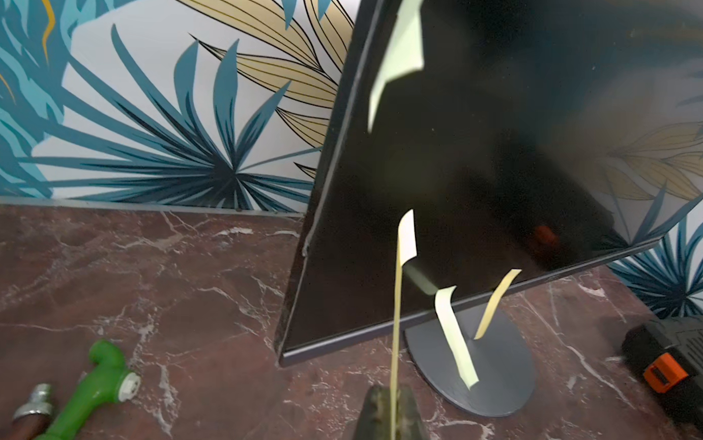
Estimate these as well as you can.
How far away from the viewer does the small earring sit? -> I can't tell, because I don't see any small earring.
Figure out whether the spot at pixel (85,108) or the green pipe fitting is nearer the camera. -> the green pipe fitting
